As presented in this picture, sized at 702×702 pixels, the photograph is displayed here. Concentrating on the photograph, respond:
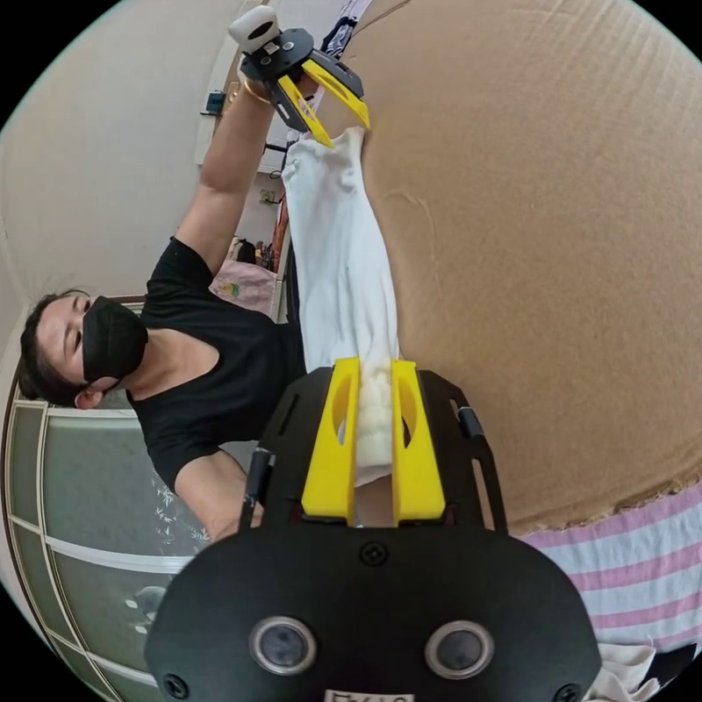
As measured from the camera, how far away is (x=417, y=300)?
22.1 centimetres

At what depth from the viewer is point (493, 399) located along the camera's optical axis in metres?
0.14

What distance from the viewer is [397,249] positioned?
249 millimetres

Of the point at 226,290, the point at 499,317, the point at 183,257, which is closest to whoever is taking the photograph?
the point at 499,317

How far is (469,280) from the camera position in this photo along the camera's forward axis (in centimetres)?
16.5

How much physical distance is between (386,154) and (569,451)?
1.207 ft

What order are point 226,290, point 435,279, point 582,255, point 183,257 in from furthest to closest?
point 226,290 → point 183,257 → point 435,279 → point 582,255

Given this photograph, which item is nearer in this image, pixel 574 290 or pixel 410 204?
pixel 574 290

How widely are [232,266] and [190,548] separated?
6.310 feet

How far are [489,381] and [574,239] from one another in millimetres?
103

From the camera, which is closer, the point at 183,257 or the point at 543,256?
the point at 543,256

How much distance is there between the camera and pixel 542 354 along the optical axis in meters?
0.11

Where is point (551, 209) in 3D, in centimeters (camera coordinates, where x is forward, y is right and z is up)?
(10.0, 11.4, 8.5)

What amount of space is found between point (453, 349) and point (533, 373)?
0.224ft

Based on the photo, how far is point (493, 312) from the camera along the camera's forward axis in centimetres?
14.5

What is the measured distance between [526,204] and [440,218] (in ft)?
0.28

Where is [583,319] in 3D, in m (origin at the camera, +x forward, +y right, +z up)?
(0.090, 0.118, 0.018)

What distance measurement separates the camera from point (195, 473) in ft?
1.24

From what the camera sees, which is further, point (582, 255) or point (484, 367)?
point (484, 367)

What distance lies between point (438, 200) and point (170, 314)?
24.48 inches

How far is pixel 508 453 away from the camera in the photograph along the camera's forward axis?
5.08 inches

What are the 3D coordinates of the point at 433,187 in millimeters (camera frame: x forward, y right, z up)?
(194, 74, 153)

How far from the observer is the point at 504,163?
0.12 m
